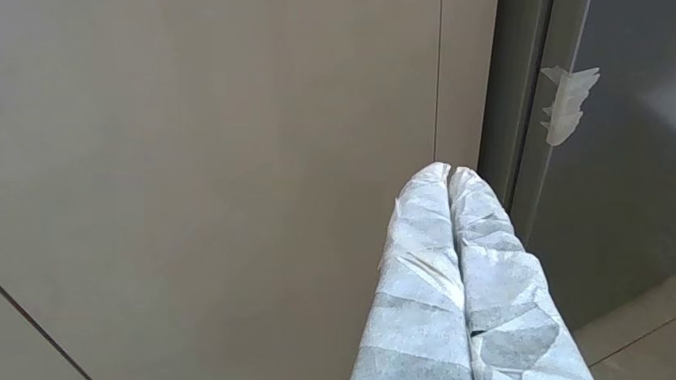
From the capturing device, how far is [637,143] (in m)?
0.64

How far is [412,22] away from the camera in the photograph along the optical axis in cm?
49.7

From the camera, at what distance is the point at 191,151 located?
1.632 ft

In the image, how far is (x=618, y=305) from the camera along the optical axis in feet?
3.43

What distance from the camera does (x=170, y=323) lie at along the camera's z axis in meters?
0.64

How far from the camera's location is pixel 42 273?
1.712ft

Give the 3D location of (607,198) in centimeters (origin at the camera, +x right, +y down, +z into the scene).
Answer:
(37.7, 1.2, 69.8)

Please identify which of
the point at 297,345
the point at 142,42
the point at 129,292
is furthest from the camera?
the point at 297,345

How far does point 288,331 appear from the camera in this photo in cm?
74.2

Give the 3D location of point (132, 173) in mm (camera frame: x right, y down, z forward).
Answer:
(-180, -14, 489)

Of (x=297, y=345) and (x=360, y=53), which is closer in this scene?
(x=360, y=53)

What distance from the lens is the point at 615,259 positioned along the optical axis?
0.86 metres

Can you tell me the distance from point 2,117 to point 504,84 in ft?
1.57

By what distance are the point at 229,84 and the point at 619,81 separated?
40.0 cm

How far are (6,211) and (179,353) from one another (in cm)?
29.2

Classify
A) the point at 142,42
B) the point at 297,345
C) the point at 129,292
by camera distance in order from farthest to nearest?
the point at 297,345
the point at 129,292
the point at 142,42

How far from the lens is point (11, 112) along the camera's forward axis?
1.370 ft

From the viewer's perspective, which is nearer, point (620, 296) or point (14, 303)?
point (14, 303)

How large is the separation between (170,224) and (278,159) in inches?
4.87

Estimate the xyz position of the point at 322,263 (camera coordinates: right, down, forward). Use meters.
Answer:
(-0.018, 0.094, 0.676)

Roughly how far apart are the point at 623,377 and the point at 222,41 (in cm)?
95.5

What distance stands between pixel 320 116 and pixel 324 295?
29.0 cm

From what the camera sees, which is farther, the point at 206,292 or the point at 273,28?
the point at 206,292
